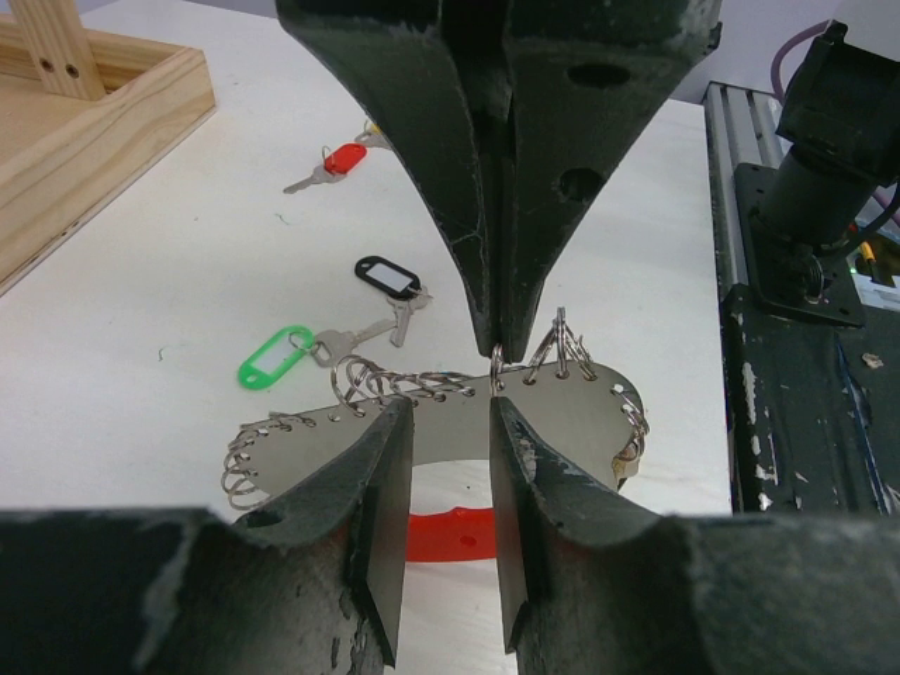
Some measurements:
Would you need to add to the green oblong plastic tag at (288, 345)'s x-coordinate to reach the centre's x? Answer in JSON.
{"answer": "yes"}
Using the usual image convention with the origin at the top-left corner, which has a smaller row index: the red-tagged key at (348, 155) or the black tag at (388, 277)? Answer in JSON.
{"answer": "the red-tagged key"}
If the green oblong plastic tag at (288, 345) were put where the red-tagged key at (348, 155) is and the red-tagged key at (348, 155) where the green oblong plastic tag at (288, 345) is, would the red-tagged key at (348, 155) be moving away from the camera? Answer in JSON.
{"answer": "no"}
